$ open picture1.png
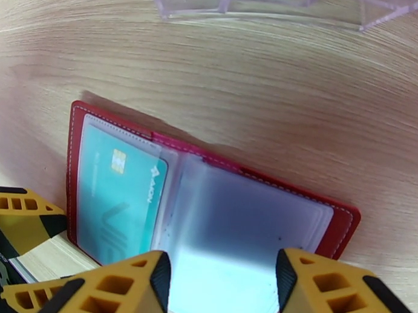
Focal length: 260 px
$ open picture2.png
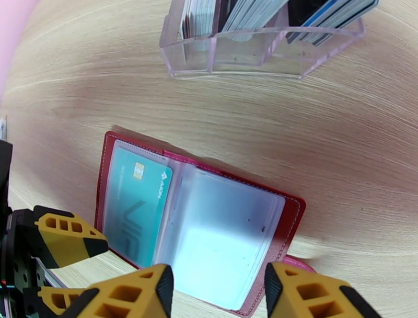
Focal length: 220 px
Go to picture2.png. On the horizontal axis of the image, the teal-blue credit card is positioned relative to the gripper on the left.
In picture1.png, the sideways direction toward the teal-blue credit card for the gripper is left.
